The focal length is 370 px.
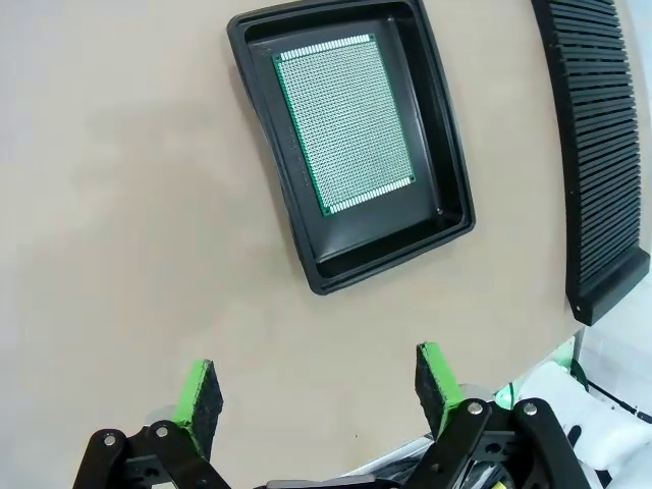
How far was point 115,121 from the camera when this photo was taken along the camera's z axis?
0.200 metres

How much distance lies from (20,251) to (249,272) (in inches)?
6.73

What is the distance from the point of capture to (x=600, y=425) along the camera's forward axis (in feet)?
1.537

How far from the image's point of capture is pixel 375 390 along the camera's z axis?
319mm

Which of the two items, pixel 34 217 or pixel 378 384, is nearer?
pixel 34 217

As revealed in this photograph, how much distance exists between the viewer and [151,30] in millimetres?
192

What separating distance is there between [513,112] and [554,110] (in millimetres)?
69

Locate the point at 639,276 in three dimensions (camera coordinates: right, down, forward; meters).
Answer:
(0.444, 0.038, 0.383)

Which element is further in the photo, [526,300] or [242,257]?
[526,300]

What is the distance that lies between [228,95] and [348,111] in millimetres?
84

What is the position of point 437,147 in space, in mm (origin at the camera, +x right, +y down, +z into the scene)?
(84, -77, 262)

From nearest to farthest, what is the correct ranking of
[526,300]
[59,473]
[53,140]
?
[53,140] → [59,473] → [526,300]

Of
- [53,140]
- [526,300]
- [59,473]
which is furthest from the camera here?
[526,300]

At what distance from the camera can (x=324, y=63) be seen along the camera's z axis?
0.234 meters

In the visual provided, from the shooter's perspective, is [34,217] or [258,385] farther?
[258,385]

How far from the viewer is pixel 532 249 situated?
0.344 metres

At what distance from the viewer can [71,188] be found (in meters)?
0.200

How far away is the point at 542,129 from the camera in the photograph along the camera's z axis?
313mm

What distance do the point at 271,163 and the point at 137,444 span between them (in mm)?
192

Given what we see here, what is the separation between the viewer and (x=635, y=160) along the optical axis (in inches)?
14.27

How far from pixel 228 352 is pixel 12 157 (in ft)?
0.706

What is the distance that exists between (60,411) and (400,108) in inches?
14.43

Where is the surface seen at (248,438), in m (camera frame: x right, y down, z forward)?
(-0.068, 0.166, 0.289)
